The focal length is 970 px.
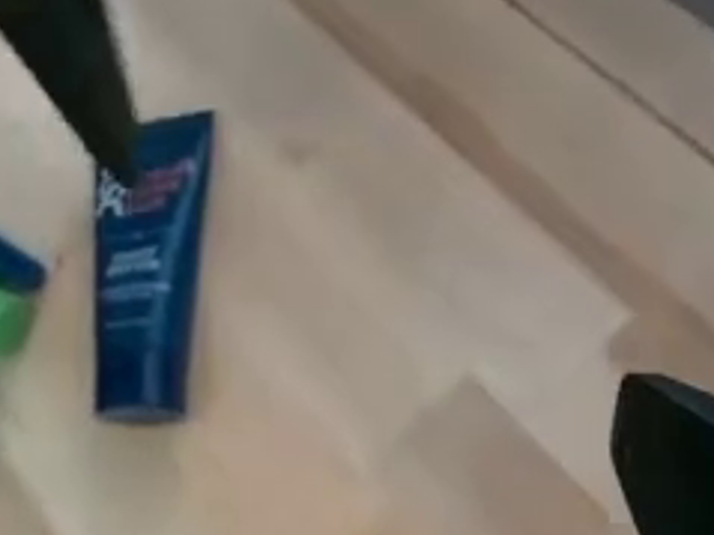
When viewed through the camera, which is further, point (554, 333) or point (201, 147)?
point (201, 147)

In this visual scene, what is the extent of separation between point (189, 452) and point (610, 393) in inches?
4.98

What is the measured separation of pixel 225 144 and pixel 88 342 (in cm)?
8.1

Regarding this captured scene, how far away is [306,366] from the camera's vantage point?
301 mm

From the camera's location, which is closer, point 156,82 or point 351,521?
point 351,521

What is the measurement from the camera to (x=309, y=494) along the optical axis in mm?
293

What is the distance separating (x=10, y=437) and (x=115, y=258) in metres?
0.08

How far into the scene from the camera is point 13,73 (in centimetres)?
34.9

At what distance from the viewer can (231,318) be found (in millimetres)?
310

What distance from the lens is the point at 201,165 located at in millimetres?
318

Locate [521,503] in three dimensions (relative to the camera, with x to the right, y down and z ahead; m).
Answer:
(0.044, 0.065, 0.278)

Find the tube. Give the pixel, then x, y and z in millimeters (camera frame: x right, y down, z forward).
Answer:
(153, 273), at (-64, 2, 298)

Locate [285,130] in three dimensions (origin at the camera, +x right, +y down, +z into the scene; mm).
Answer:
(-24, -45, 318)

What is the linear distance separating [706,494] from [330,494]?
0.671ft

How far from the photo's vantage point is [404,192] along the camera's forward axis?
0.30 metres

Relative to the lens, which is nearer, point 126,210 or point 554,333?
point 554,333

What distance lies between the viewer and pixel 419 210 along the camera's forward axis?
302 mm

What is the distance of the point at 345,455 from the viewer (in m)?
0.29
